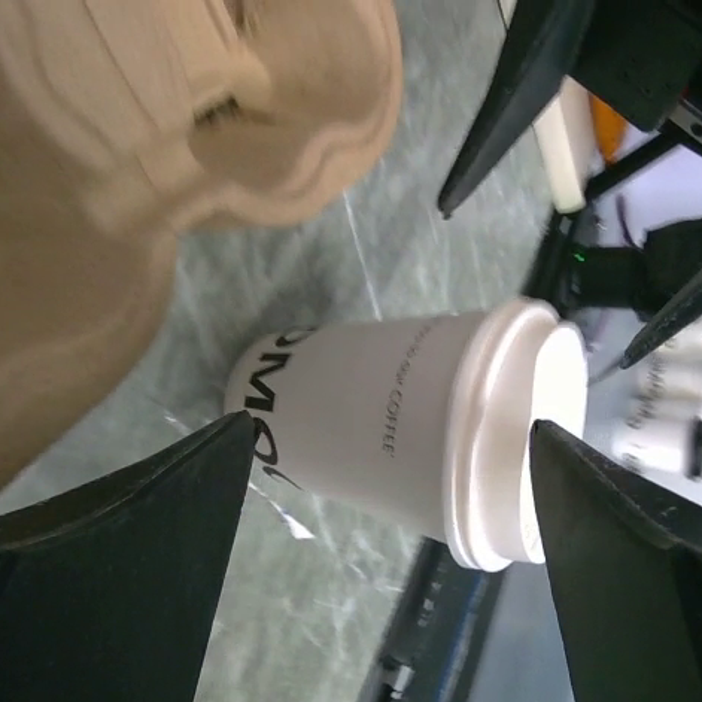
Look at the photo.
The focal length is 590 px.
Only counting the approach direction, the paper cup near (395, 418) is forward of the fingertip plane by 1.9 cm.
